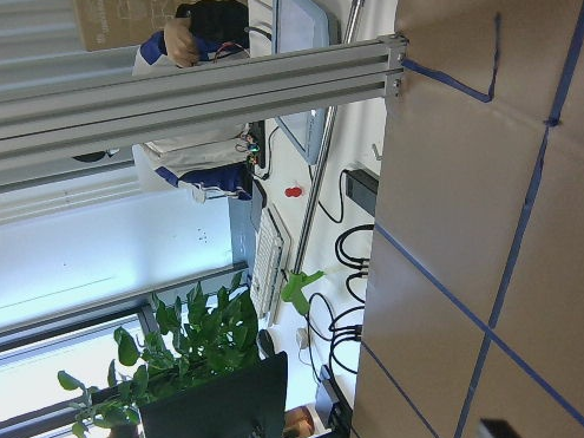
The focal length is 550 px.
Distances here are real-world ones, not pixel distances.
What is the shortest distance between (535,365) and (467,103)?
0.28 meters

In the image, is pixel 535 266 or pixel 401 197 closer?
pixel 535 266

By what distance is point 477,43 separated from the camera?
1.775ft

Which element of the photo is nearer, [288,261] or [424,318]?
[424,318]

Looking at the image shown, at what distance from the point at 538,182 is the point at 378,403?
0.55 metres

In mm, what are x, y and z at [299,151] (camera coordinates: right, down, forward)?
(14, -133, 1091)

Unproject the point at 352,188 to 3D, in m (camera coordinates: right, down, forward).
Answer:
(0.101, -0.051, 0.929)

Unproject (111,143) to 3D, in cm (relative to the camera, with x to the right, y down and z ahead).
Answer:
(-17.7, -7.4, 53.4)

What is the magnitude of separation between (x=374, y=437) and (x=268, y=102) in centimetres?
67.7

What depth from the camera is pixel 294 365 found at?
152.3cm

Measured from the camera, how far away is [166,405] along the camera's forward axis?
1.01m

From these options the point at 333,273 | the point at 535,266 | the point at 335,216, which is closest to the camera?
the point at 535,266

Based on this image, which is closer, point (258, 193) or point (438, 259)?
point (438, 259)

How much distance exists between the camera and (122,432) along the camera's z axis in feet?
0.44

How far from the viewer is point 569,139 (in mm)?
474

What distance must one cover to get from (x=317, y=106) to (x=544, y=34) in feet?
0.77

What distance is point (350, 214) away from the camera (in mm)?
1005

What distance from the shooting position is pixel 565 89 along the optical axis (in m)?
0.47

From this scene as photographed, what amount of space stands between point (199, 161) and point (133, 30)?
4.725 feet

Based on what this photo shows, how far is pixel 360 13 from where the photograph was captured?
0.82 metres

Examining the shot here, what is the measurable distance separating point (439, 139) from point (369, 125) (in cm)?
27.0

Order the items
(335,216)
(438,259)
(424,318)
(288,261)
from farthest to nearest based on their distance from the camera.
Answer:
1. (288,261)
2. (335,216)
3. (424,318)
4. (438,259)

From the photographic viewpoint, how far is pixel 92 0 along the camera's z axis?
8.740 ft
